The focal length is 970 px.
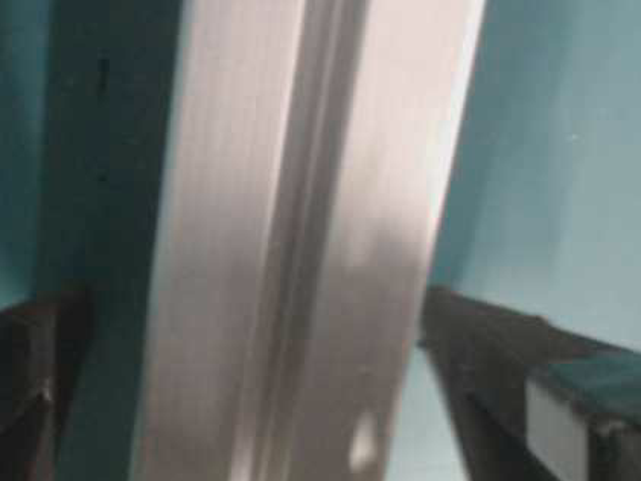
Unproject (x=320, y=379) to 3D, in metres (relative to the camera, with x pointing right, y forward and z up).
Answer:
(0.000, 0.119, -0.017)

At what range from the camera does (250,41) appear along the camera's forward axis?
0.109m

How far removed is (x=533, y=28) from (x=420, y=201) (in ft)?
0.139

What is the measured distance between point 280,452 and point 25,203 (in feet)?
0.183

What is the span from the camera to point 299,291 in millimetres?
119

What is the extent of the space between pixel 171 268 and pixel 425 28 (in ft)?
0.132

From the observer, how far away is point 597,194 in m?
0.153

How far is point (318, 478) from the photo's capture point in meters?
0.123

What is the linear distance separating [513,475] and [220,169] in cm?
5.6

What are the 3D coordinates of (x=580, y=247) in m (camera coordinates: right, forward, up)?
(0.041, 0.155, -0.001)

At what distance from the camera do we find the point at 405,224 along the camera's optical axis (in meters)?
0.117

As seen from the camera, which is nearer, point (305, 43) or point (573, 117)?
point (305, 43)

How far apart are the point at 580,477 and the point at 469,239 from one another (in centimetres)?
6.2

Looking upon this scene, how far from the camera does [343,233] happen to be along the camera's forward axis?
115 millimetres

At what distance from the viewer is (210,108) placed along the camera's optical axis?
109 mm

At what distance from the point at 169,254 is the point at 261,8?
3.0 cm

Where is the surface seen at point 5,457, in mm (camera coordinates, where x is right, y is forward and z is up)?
(-42, 125, -29)

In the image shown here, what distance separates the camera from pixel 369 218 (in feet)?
0.379

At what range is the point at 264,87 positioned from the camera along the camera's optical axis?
11.0 centimetres

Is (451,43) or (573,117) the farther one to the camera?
(573,117)
